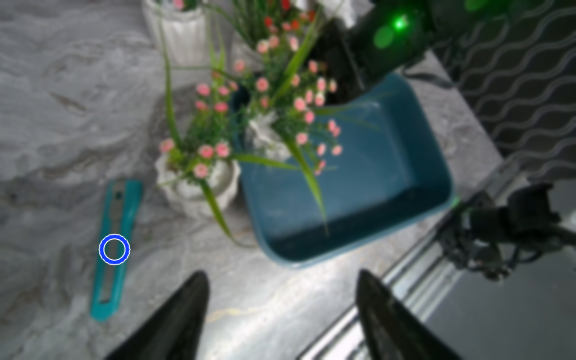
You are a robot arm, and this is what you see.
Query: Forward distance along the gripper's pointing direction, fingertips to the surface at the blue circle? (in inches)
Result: 4.1 in
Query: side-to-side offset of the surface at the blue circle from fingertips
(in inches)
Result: left: 7.6 in
